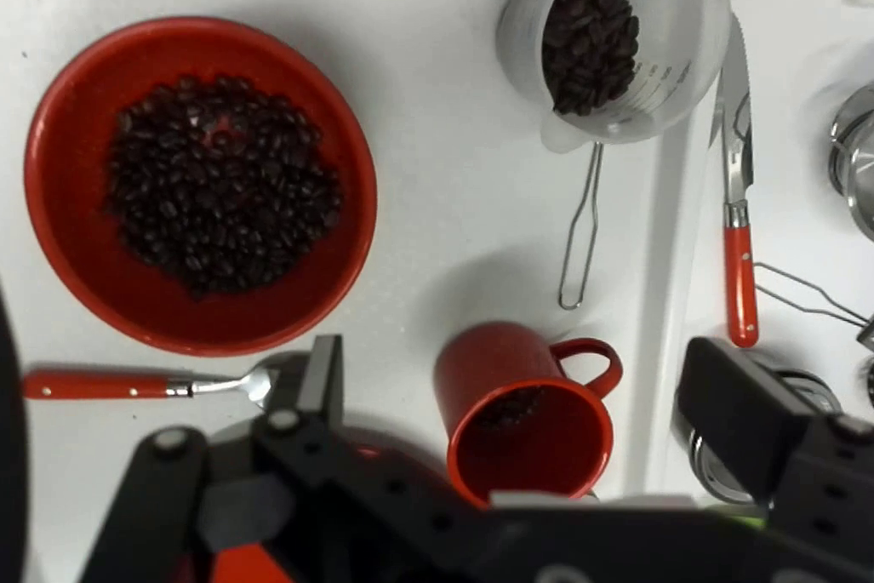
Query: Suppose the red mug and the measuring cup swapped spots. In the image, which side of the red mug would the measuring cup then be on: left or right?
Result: Left
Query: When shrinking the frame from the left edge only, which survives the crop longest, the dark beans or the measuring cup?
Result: The measuring cup
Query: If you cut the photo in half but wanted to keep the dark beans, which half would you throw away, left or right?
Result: Right
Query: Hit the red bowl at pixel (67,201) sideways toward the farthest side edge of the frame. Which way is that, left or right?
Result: Right
